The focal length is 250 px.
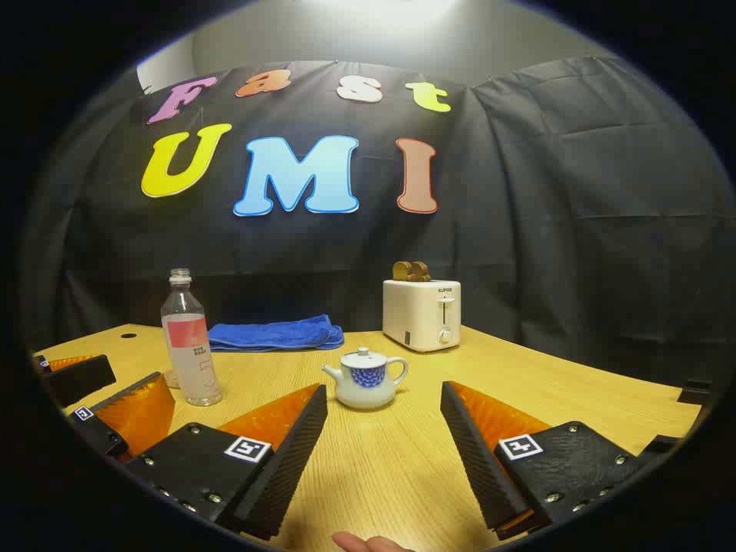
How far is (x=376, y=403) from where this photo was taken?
0.874 ft

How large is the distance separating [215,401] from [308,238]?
1.672ft

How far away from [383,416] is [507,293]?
65.9cm

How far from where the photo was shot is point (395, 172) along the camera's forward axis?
72.6 centimetres

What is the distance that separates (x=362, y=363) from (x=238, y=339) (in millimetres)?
362

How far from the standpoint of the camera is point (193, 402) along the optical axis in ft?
0.728

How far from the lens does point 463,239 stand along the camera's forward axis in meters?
0.787

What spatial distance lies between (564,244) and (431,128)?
698 millimetres

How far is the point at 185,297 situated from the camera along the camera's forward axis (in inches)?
9.96

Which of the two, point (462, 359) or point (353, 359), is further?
point (462, 359)

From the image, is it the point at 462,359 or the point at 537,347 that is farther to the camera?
the point at 537,347

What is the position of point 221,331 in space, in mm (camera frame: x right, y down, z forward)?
(-368, 153, 516)

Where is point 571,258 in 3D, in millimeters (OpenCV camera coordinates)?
(656, -70, 589)

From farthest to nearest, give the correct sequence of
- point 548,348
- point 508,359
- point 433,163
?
point 433,163
point 548,348
point 508,359

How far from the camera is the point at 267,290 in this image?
629 mm

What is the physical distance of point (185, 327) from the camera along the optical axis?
237mm

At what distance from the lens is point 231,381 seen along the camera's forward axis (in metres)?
0.322

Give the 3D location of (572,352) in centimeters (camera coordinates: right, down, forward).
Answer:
(66.6, 28.1, 55.5)

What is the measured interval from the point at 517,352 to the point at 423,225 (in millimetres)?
512

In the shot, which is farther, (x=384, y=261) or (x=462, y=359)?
(x=384, y=261)

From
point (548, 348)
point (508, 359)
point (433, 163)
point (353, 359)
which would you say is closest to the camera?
point (353, 359)

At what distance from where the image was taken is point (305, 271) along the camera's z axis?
64.9 cm

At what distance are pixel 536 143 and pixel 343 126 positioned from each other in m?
0.744
